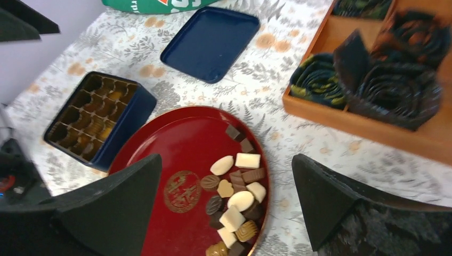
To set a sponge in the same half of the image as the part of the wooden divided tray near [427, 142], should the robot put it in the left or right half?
right
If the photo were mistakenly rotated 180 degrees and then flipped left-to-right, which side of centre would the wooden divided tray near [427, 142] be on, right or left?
right
